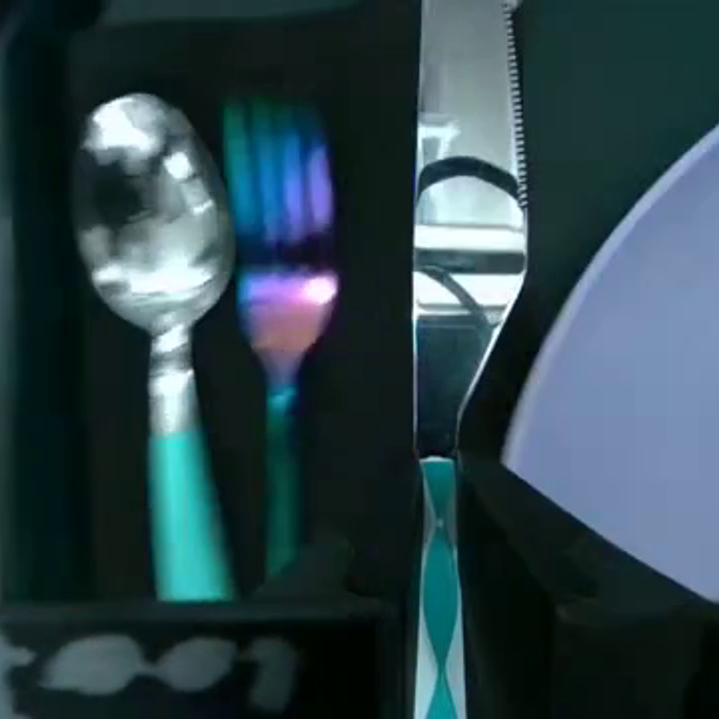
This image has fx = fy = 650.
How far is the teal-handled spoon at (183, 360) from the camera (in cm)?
16.7
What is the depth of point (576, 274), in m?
0.162
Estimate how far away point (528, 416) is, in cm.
15.1
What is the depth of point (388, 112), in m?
0.159
